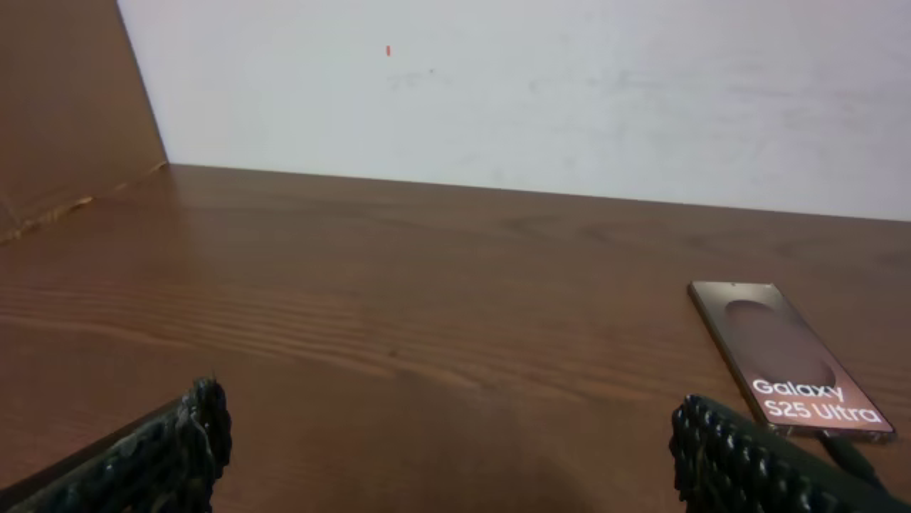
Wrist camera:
Query: How far forward of the tool tip is the phone @ (804, 396), along the tool axis? I need it in metres. Round it.
Result: 0.16 m.
Query: Need the left-right offset of the phone @ (804, 396) wrt the fingertips. I need it in metres. Round it.
Result: Right: 0.23 m.
